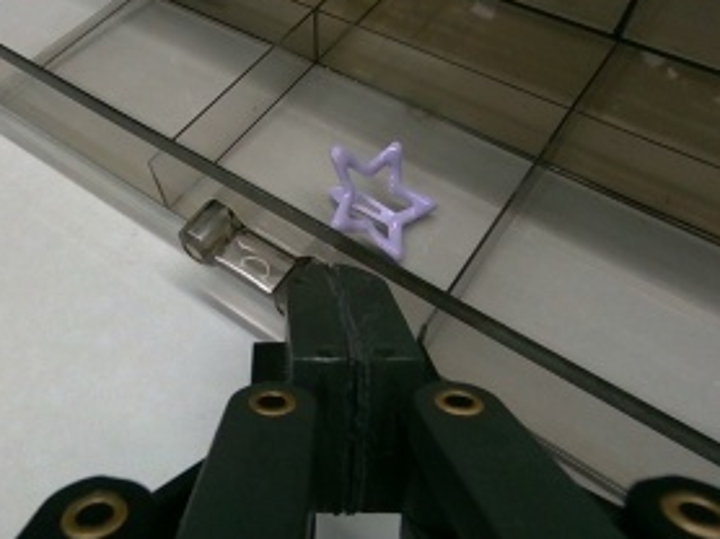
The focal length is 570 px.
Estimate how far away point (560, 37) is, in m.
0.13
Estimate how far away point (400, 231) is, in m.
0.14
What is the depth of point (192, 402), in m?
0.12
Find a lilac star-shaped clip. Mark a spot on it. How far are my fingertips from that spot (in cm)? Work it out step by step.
Where the fingertips would meet: pixel (328, 307), depth ≈ 11.2 cm
Lilac star-shaped clip: pixel (356, 203), depth ≈ 14.0 cm
Forward = object depth - fingertip depth = 14.0 - 11.2 = 2.8 cm
Right of the fingertips ≈ 0.9 cm
Down from the fingertips ≈ -2.4 cm
Straight-line distance = √(forward² + right² + down²) = √(2.8² + 0.9² + (-2.4)²) = 3.8 cm
